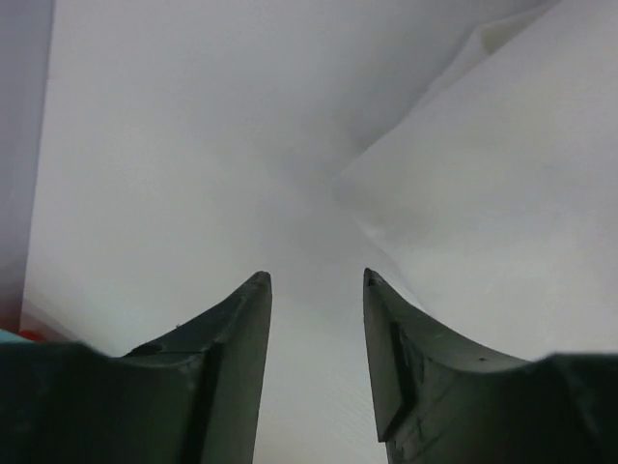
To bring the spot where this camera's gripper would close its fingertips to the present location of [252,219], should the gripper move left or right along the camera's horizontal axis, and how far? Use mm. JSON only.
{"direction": "left", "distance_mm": 40}

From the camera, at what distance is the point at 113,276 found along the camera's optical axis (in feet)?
1.020

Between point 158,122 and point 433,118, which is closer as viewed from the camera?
point 433,118

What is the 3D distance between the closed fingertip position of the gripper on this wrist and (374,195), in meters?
0.075

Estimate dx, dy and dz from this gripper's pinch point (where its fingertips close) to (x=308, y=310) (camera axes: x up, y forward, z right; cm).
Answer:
(-3.1, 9.5, -0.4)

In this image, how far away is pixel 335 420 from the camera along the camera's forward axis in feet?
0.872

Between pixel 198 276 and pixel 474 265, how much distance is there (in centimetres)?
18.5

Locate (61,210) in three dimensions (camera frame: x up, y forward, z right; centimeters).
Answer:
(1.9, 31.0, -21.0)

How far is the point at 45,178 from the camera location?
1.003ft

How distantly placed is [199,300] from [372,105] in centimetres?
18.5

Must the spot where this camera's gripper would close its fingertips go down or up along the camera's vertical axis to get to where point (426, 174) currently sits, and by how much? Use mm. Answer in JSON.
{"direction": "up", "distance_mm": 49}

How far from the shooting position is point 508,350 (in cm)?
20.2

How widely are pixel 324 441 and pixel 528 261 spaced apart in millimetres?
194

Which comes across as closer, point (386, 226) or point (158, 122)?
point (386, 226)

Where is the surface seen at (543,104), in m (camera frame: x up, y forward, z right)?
(0.056, 0.163, 0.100)

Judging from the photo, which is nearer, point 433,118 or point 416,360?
point 416,360

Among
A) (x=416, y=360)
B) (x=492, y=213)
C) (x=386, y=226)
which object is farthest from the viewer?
(x=386, y=226)

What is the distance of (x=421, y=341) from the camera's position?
80 mm

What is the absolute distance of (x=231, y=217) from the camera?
0.805 feet

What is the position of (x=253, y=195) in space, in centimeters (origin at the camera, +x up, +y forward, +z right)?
(2.3, 23.4, -3.7)

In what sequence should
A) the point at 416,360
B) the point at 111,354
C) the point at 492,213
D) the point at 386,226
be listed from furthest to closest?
1. the point at 111,354
2. the point at 386,226
3. the point at 492,213
4. the point at 416,360

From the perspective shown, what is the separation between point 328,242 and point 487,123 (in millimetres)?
104

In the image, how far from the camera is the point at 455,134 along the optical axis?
0.180 m

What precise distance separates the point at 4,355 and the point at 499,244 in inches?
7.70

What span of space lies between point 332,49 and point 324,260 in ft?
0.380

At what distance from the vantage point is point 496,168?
0.177 meters

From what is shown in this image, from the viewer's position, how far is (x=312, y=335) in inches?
9.84
